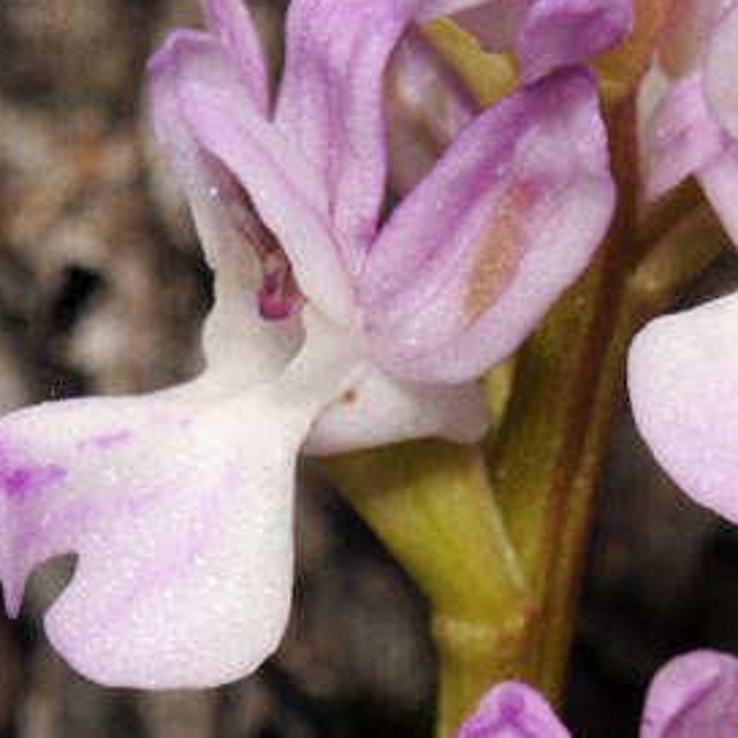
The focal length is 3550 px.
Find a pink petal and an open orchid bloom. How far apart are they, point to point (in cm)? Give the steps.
Pink petal: pixel (126, 525), depth ≈ 7.3 cm
Open orchid bloom: pixel (272, 326), depth ≈ 7.8 cm
Difference across the image ≈ 0.5 cm
Depth difference = 7.8 - 7.3 = 0.5 cm
Total distance = √(difference across the image² + depth difference²) = √(0.5² + 0.5²) = 0.7 cm
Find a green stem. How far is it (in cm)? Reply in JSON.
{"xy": [571, 421], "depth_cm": 7.8}
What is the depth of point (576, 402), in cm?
7.8
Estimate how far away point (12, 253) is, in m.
0.115
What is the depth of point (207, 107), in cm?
7.4
